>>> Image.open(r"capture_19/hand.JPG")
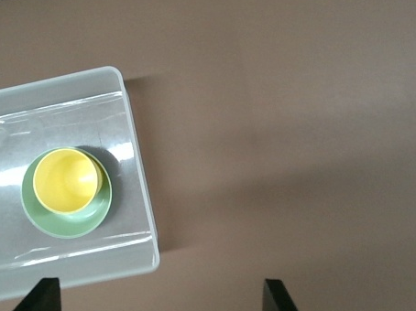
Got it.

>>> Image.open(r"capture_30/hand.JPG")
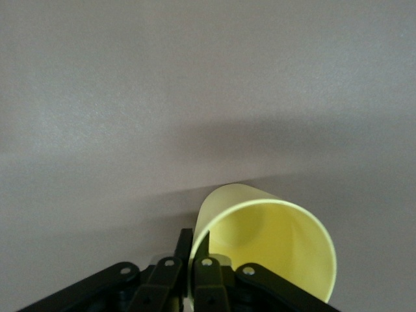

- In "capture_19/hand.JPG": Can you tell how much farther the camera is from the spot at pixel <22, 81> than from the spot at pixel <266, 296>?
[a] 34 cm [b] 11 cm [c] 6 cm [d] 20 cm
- a
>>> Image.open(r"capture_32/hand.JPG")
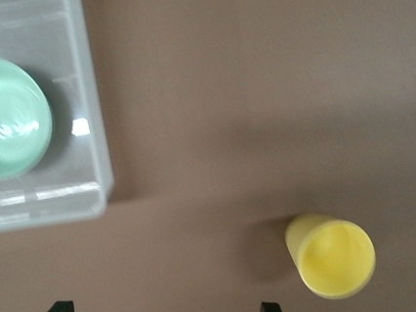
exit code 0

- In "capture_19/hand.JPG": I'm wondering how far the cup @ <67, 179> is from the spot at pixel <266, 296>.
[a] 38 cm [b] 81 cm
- a
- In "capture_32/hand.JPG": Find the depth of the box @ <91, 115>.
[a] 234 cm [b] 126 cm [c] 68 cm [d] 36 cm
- d
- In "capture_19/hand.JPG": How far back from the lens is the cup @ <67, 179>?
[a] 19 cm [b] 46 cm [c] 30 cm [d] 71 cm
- b
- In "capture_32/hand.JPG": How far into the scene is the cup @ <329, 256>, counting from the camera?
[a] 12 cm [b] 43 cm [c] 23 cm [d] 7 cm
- b
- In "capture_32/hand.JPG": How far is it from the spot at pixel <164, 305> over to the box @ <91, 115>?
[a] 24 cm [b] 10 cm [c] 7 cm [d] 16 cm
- a
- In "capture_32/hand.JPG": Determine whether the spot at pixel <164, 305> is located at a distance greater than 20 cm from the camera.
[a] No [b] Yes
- b
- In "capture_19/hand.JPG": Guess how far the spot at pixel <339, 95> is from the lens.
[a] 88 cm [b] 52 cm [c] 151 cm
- b
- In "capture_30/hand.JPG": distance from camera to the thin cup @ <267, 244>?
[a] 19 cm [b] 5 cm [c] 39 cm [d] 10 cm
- a
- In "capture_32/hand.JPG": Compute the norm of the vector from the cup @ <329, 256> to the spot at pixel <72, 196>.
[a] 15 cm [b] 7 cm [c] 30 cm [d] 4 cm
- c
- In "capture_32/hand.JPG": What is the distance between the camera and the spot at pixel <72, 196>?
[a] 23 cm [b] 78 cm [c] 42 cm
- c
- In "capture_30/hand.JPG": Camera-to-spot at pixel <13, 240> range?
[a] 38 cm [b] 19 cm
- b
